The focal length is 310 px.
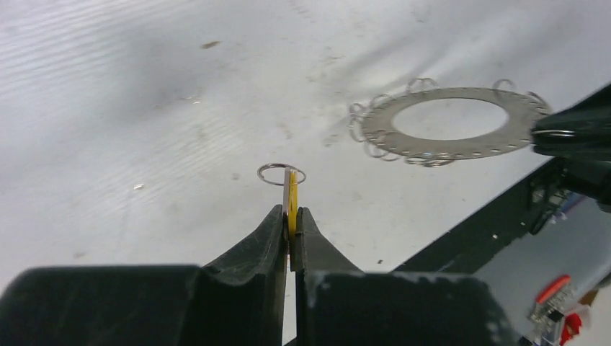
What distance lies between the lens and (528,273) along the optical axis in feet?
2.119

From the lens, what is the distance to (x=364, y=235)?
1.254ft

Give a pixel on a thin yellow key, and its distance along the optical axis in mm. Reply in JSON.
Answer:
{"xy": [292, 202], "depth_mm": 129}

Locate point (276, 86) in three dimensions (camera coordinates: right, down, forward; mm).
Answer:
(-23, -77, 266)

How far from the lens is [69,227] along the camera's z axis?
0.234 m

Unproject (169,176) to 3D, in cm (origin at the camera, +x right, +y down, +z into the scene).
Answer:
(-10.9, -0.1, 25.4)

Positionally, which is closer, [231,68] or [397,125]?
[231,68]

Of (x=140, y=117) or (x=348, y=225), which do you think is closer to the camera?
(x=140, y=117)

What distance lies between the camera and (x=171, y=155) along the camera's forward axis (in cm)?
24.8

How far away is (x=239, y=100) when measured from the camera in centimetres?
25.7

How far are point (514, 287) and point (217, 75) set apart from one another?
71.4cm

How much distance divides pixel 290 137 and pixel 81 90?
0.161 meters

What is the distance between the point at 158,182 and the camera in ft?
0.824

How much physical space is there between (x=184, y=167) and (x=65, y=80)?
97 mm

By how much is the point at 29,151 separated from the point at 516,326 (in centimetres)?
93.8

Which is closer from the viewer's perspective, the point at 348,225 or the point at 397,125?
the point at 397,125

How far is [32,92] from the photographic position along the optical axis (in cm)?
19.6

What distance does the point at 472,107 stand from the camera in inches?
15.13
